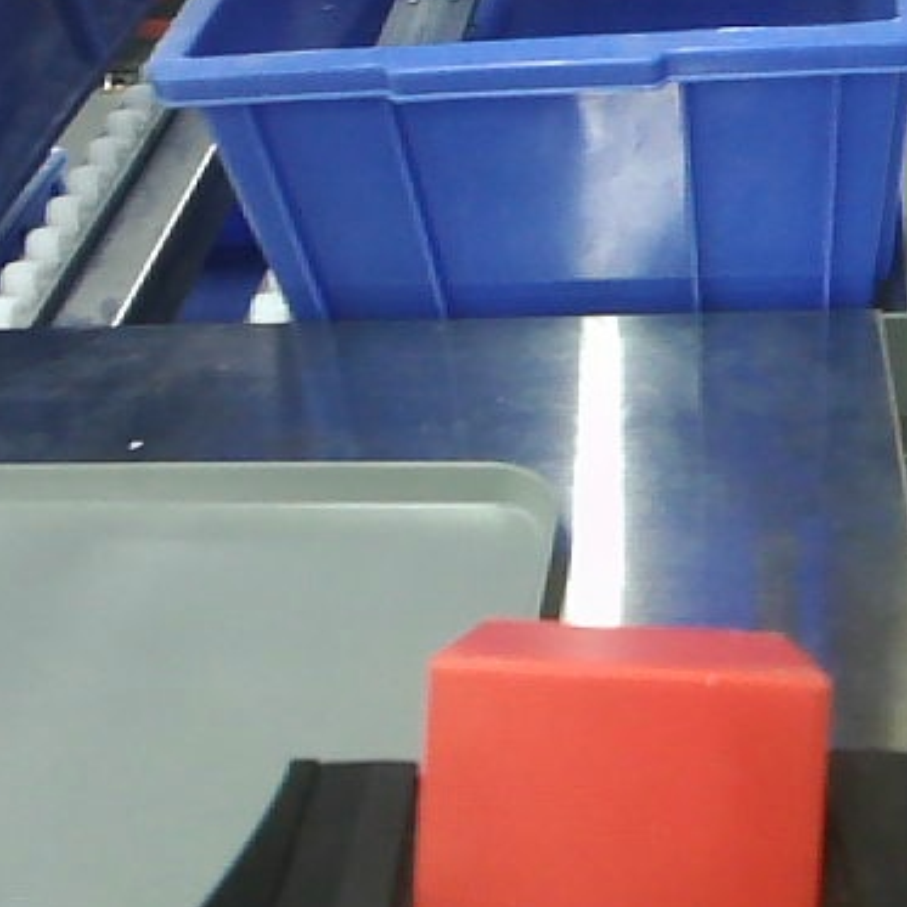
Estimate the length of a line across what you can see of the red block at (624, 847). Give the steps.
Physical span ≈ 3.3 cm
Edge pixels: (419, 837), (820, 858)
Span in pixels = √((820 - 419)² + (858 - 837)²) = 402 px
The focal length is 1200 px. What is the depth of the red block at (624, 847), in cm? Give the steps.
Distance from the camera = focal length × physical span / span in pixels = 1200 × 3.3 / 402 = 9.9 cm
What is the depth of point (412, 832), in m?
0.10
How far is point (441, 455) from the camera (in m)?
0.54
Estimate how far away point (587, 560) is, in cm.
47.5
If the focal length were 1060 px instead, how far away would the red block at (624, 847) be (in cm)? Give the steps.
Distance from the camera = focal length × physical span / span in pixels = 1060 × 3.3 / 402 = 8.7 cm
